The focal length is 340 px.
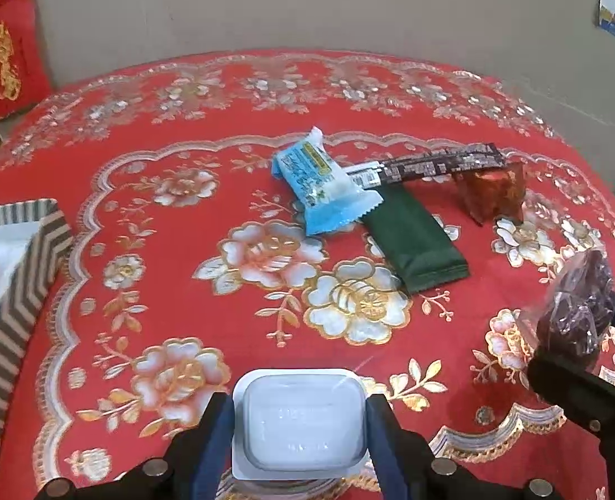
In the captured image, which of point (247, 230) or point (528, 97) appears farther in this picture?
point (528, 97)

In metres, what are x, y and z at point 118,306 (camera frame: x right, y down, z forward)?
(-0.108, 0.029, 0.172)

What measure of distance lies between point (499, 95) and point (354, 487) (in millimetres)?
622

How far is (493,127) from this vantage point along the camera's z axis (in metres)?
0.38

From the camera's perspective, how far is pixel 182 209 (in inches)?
8.93

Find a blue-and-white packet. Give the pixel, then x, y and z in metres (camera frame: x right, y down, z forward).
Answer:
(322, 190), at (0.009, -0.037, 0.212)

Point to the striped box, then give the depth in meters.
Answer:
(1, 331), 0.125 meters

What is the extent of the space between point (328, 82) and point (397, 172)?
23.5 cm

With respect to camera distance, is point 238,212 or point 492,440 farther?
point 238,212

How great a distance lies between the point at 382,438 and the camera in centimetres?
8.9

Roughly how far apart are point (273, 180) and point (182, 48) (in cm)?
40.6

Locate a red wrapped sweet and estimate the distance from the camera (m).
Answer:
(491, 190), 0.235 m

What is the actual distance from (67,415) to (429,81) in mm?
572

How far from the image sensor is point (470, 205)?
24.7cm

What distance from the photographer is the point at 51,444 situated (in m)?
0.12

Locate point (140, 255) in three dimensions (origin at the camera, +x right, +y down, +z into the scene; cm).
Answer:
(-10.4, 0.0, 19.7)

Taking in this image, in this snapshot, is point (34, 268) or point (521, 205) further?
point (521, 205)

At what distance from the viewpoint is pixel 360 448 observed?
10.3 centimetres

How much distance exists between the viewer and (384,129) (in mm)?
326

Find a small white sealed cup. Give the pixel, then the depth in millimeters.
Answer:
(300, 428), 101 millimeters

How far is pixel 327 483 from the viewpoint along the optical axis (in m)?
0.12

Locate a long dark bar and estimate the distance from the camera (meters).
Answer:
(432, 168), 0.232 meters

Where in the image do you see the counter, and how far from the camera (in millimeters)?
[198, 296], 181 millimeters
